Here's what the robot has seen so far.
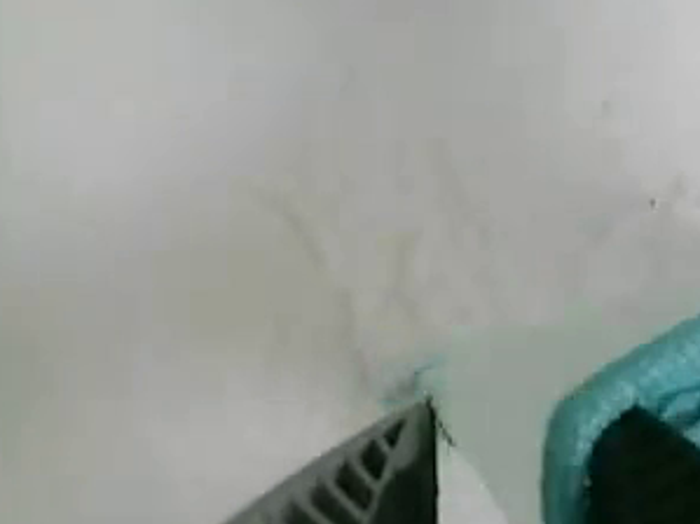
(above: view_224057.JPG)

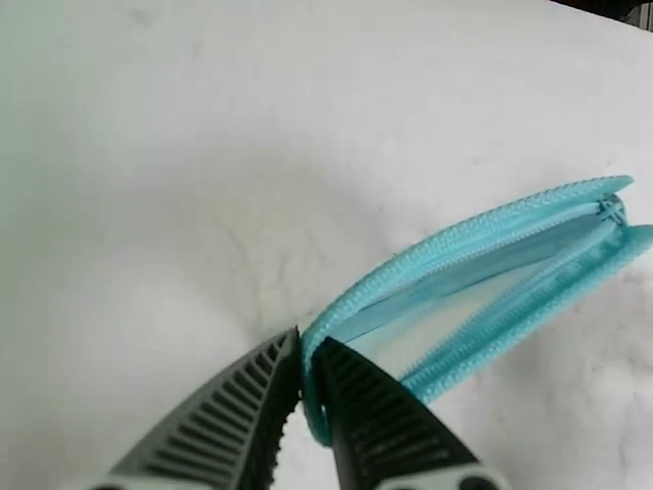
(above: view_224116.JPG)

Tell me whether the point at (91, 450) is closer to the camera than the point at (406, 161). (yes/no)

yes

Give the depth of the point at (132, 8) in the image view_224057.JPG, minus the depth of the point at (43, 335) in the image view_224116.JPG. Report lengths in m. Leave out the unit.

0.062

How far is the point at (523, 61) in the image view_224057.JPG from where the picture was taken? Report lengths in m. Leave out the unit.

0.336

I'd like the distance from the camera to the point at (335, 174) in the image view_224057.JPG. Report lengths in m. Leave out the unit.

0.330

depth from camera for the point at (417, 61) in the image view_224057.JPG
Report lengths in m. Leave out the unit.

0.340

